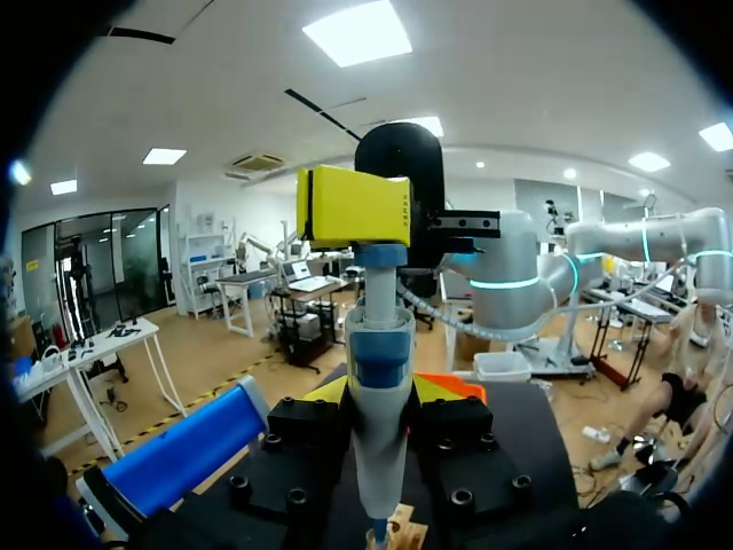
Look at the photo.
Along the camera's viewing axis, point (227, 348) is 2.5m out.
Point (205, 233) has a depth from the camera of 3.6m.
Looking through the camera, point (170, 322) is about 3.1m away.
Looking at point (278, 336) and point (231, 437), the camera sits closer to point (231, 437).
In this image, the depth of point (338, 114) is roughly 2.2m.
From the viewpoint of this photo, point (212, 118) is 1.6m away.
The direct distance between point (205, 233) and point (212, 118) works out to 2.6m.
